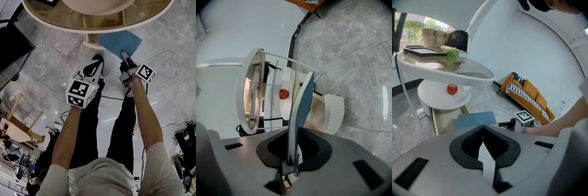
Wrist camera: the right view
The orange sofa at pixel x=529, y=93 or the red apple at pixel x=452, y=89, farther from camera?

Farther: the orange sofa

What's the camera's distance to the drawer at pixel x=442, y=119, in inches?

Estimated at 12.3 in.

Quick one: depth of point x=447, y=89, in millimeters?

344 mm or so.

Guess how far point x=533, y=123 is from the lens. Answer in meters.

The camera is 0.212 m from point x=533, y=123.

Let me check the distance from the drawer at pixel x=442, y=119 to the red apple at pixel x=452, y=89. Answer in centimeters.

It's about 23.2 cm.

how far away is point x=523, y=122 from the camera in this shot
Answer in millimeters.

181 mm.

